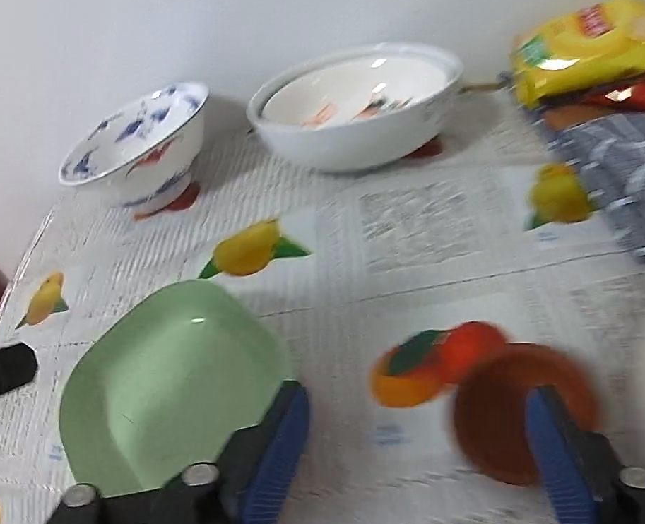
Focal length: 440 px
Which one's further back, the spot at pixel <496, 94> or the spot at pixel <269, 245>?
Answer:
the spot at pixel <496, 94>
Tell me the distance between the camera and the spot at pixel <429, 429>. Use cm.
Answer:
approximately 20.6 cm
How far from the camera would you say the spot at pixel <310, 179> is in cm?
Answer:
approximately 39.3 cm
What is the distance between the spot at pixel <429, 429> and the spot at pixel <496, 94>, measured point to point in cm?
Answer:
approximately 38.6 cm
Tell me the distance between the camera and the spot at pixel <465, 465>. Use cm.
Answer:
approximately 18.7 cm
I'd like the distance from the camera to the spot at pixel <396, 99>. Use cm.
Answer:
approximately 43.1 cm
